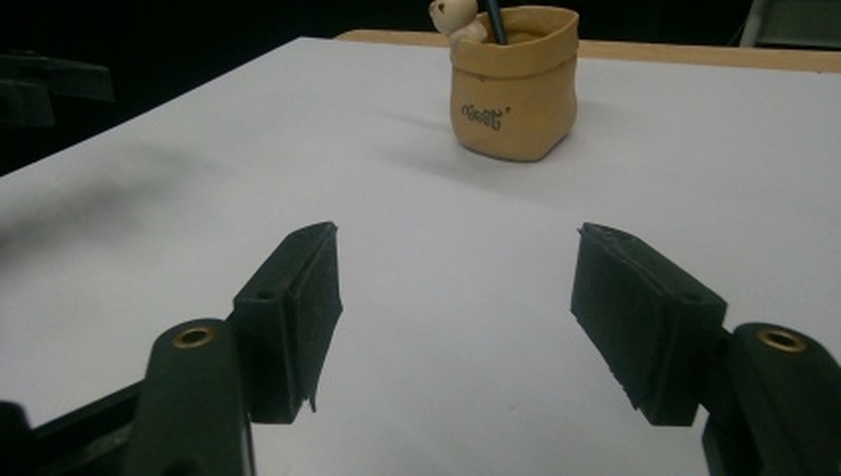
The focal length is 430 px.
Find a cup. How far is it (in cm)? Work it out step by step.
Location: (512, 94)
Opposite edges: (453, 83), (574, 83)
Size in pixels = 574 − 453 = 121 px
True size ≈ 7.4 cm
Distance = focal length × true size / size in pixels = 430 × 7.4 / 121 = 26.3 cm
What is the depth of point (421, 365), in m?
0.184
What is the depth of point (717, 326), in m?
0.069
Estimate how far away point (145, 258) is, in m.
0.283
